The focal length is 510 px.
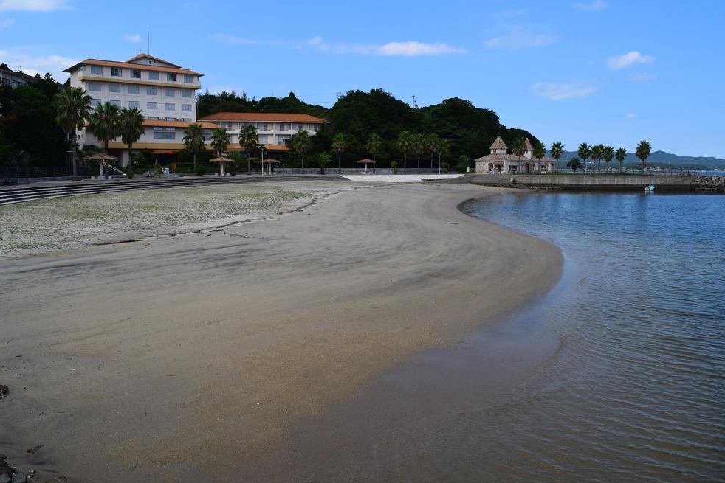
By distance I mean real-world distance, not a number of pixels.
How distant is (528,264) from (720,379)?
8.98 m

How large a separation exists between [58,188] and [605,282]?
37.1 metres

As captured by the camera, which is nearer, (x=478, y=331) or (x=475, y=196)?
(x=478, y=331)

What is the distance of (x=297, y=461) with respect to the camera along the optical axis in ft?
16.9

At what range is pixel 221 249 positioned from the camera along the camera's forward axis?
608 inches

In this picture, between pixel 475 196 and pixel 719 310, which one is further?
pixel 475 196

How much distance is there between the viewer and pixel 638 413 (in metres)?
6.66

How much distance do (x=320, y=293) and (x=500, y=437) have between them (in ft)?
20.1

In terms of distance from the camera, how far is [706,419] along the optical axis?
6.56m

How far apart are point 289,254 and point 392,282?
4061 mm

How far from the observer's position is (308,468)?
5057mm

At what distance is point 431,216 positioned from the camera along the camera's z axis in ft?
102

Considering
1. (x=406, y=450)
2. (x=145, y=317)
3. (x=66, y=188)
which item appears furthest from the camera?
(x=66, y=188)

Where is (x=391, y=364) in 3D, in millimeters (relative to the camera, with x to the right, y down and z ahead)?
(450, 1898, 7783)

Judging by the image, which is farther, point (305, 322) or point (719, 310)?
point (719, 310)

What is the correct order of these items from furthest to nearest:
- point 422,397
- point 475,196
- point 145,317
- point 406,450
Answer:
point 475,196 → point 145,317 → point 422,397 → point 406,450

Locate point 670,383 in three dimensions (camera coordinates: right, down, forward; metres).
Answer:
(4.69, 2.17, 7.67)

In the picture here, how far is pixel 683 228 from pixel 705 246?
9968mm

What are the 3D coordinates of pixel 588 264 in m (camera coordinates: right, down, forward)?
(8.02, 0.81, 17.89)

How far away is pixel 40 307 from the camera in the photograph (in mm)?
8994

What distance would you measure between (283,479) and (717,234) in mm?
33474

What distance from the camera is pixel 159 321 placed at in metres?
8.77

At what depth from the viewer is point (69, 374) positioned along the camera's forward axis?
6544 mm
